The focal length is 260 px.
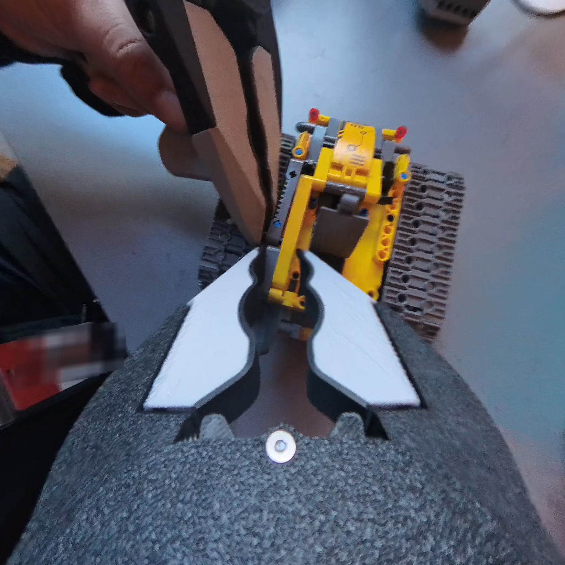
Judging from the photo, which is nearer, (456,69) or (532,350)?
(532,350)

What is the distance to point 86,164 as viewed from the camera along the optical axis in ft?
0.728

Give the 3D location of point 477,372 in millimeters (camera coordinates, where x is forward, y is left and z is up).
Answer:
(194, -145, -67)

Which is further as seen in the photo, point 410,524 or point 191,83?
point 191,83

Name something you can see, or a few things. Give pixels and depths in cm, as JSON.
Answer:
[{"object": "yellow side beam", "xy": [286, 271], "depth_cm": 14.5}]

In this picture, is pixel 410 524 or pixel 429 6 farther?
pixel 429 6

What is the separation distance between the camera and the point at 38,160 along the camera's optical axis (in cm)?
22.2

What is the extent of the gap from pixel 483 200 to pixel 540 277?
75 millimetres

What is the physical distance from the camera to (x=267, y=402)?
19.1 cm

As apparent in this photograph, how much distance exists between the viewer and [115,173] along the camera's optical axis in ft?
0.724

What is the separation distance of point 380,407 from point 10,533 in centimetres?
33.4

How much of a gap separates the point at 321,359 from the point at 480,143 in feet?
0.868

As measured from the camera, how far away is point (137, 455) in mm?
54

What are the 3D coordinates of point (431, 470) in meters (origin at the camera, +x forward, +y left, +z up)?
(0.049, -0.028, -0.035)

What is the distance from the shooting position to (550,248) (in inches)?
8.29

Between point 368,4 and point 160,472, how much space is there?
38.3cm

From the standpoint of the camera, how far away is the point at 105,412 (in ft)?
0.201

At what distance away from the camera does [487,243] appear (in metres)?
0.212
